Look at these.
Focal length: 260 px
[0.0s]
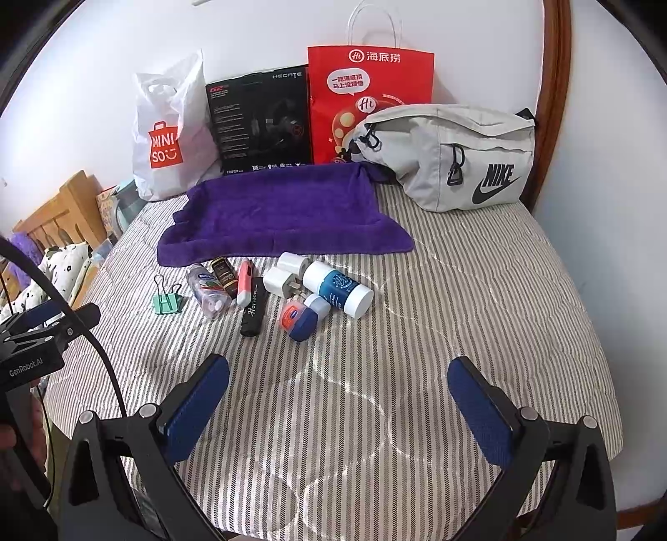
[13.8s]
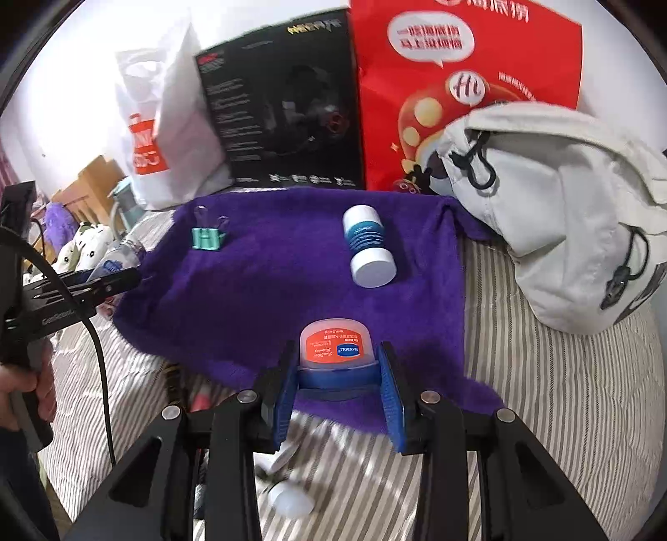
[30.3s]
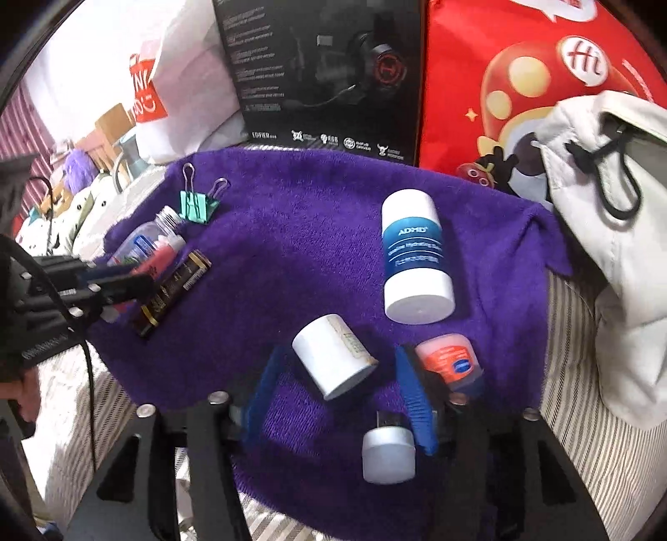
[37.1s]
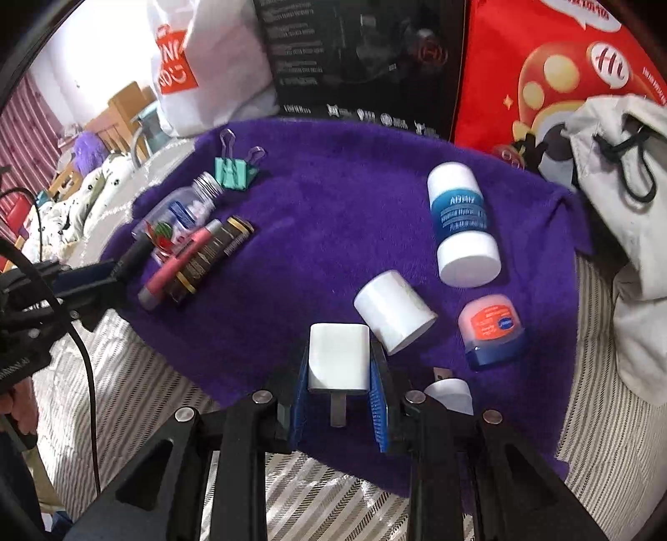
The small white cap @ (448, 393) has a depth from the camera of 96 mm.
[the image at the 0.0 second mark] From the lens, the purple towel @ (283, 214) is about 403 mm away.
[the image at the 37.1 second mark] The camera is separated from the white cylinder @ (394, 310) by 112 mm.
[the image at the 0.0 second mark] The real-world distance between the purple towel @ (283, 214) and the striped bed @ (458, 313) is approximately 301 mm.
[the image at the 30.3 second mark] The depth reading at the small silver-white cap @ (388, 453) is 86 mm.
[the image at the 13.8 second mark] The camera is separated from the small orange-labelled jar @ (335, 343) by 110 mm.
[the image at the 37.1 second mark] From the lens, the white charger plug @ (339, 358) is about 102 mm away.
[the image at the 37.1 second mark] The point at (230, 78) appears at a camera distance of 207 mm.
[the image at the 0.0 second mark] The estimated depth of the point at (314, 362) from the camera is 246 mm.
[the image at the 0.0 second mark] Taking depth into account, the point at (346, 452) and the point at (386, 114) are 438 mm apart.
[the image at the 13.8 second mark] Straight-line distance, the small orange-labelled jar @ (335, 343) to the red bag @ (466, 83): 232 mm.
